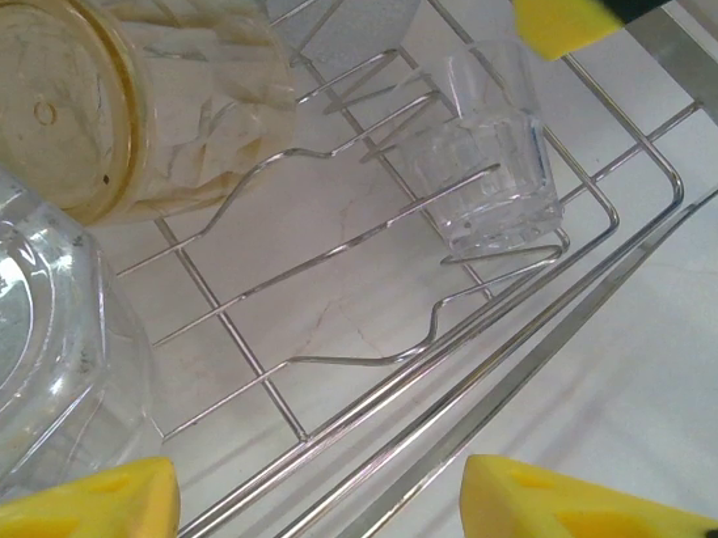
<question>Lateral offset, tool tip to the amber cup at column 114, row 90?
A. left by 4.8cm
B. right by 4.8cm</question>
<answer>A</answer>
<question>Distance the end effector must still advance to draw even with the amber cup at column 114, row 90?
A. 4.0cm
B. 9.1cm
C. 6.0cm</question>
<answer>C</answer>
